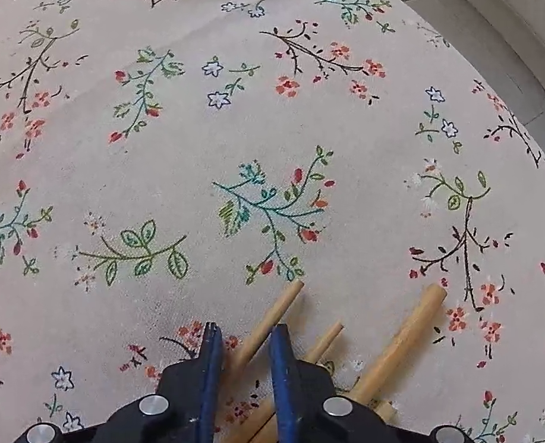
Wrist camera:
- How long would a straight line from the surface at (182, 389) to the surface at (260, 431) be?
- Approximately 4.4 cm.
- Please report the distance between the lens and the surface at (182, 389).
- Somewhere near 8.2 cm.
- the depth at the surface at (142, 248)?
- Close to 12.8 cm.
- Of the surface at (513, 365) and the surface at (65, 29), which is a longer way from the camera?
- The more distant is the surface at (65, 29).
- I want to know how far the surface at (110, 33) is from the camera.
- That's 15.6 cm.
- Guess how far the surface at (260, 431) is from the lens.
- 10.9 cm.
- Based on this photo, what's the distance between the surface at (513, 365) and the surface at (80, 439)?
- ~16.2 cm
